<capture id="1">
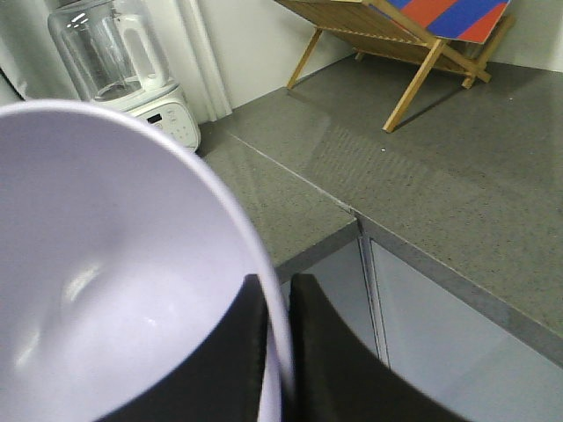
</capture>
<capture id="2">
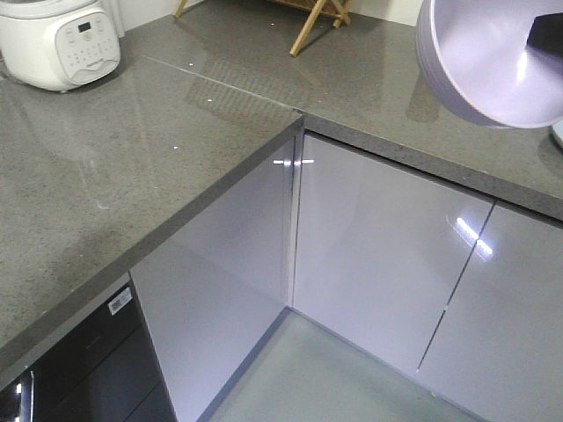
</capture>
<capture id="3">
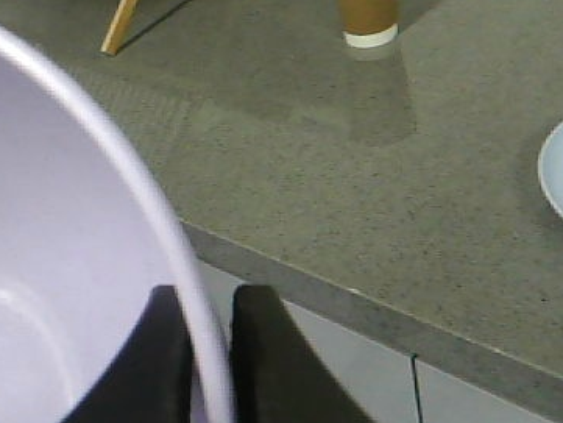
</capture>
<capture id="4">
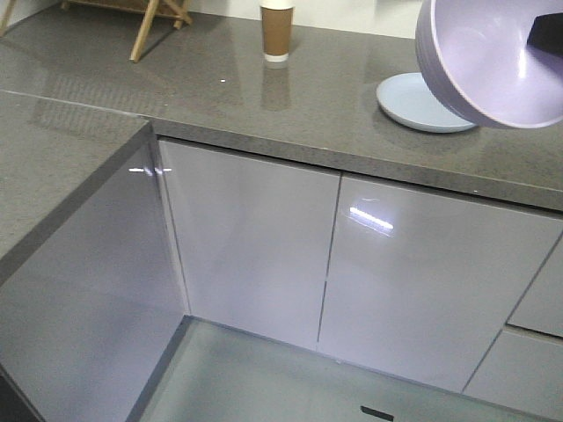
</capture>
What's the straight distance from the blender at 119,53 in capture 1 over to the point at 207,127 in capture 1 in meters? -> 0.284 metres
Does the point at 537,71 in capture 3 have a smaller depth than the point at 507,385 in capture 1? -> No
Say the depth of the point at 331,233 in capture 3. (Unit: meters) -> 0.651 metres
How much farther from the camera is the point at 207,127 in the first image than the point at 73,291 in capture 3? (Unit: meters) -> 1.000 metres
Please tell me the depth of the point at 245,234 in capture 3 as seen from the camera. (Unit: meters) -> 0.669 metres
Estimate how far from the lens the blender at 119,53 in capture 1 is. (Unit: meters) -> 0.962 metres
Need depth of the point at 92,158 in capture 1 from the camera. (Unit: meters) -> 0.140 metres
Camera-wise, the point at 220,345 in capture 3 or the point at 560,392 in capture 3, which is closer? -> The point at 220,345 in capture 3
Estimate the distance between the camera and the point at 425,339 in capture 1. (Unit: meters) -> 0.717 metres
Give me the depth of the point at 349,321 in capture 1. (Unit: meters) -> 0.831 metres
